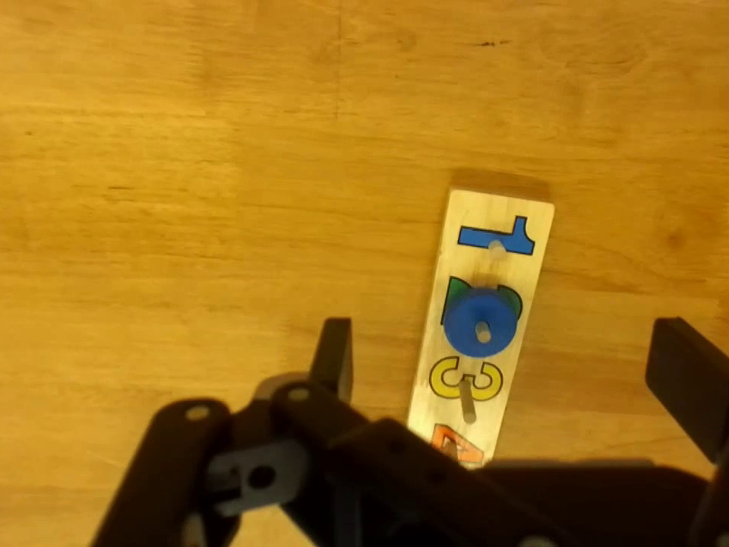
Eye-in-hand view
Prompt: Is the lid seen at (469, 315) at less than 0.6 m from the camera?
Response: yep

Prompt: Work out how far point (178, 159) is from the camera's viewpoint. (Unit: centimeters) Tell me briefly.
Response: From the viewpoint of this photo, point (178, 159) is 28.6 cm away.

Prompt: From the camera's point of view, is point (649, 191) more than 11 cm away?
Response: yep

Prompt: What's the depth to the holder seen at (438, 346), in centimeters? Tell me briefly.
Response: Seen from the camera, the holder seen at (438, 346) lies at a depth of 30.5 cm.

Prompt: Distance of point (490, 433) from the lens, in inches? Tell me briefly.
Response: Point (490, 433) sits 12.5 in from the camera.

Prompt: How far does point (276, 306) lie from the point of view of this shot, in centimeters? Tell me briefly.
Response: Measured from the camera, point (276, 306) is 31.0 cm away.

